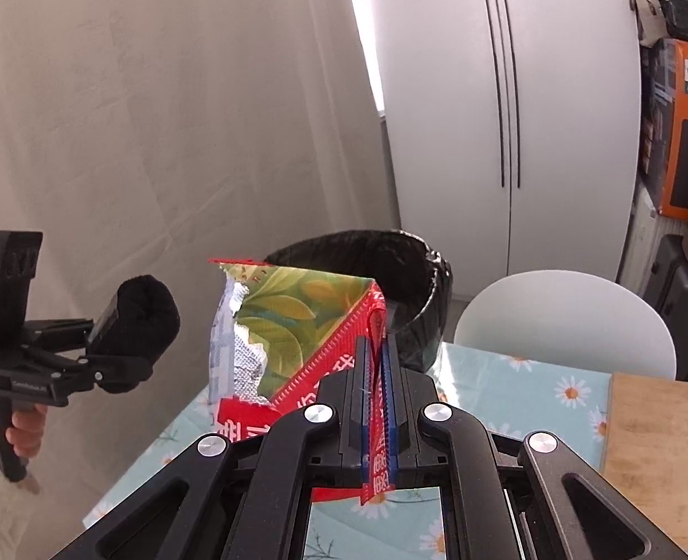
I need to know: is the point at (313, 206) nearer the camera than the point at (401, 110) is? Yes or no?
Yes.
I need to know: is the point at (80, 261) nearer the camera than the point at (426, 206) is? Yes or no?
Yes.
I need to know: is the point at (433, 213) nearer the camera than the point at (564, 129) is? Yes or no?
No.
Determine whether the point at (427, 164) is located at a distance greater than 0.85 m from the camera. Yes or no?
Yes.
